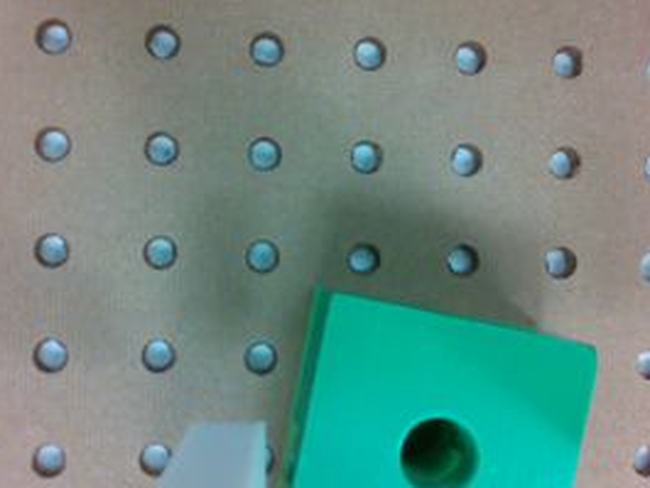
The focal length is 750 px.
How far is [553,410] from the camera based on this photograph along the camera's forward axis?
0.162 meters

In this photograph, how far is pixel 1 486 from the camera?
17.9 cm

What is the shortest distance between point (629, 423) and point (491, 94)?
3.62 inches

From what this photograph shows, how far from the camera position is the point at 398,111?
187 mm

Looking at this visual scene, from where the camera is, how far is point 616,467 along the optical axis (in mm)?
198

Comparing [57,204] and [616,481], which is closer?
[57,204]

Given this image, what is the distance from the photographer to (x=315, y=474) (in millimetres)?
156

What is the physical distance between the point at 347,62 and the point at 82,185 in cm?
7.1

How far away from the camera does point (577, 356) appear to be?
16.2 centimetres

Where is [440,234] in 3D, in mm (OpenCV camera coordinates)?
(29, -2, 190)

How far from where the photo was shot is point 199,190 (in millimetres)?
182

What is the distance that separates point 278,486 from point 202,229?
0.212 ft

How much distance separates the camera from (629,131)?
196 millimetres

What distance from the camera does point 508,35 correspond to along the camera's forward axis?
0.625 ft

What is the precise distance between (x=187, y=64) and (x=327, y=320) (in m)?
0.072

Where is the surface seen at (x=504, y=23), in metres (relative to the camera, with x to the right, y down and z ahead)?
(0.044, -0.055, 0.190)

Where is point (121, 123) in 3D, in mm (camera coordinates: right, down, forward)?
(-49, -29, 179)

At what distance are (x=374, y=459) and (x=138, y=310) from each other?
0.067 meters

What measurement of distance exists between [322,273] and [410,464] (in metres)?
0.050
